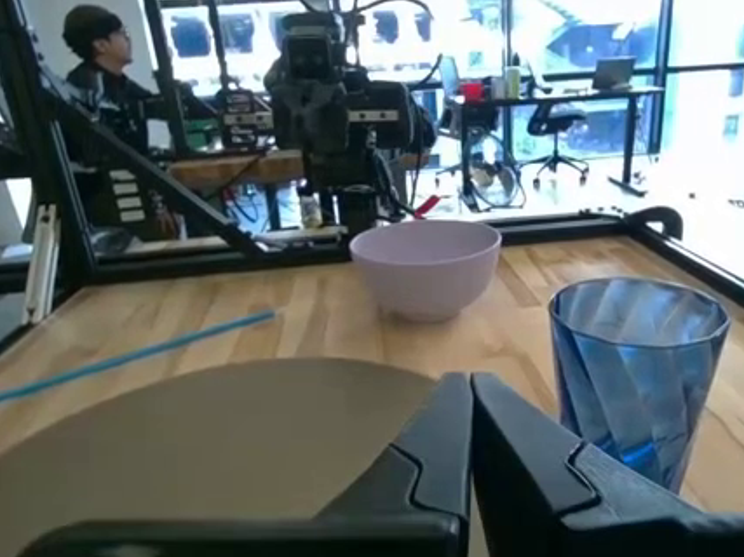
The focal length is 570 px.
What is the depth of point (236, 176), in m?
1.664
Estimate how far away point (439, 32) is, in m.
3.904
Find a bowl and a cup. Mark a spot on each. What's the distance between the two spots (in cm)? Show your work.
Bowl: pixel (419, 291), depth ≈ 51.0 cm
Cup: pixel (640, 328), depth ≈ 31.4 cm
Gap across the image ≈ 12.7 cm
Depth gap = 51.0 − 31.4 = 19.6 cm
Straight-line distance = √(gap across the image² + depth gap²) = √(12.7² + 19.6²) = 23.4 cm
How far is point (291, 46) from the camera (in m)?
0.532
